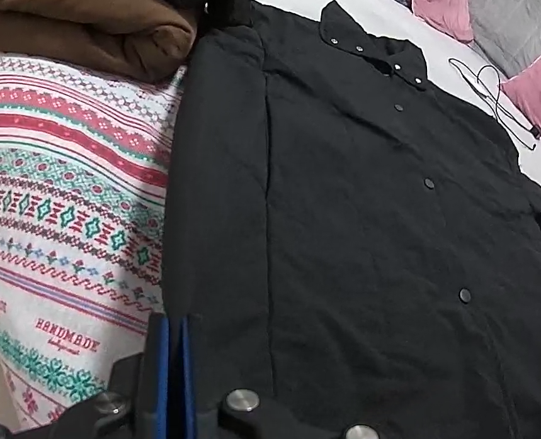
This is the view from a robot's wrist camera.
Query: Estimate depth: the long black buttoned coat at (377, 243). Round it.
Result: Close to 0.30 metres.
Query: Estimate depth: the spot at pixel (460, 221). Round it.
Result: Close to 0.38 metres.
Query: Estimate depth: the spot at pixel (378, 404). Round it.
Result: Close to 0.21 metres.
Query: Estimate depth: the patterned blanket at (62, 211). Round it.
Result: Close to 0.19 metres.
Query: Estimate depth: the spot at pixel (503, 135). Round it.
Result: Close to 0.60 metres.
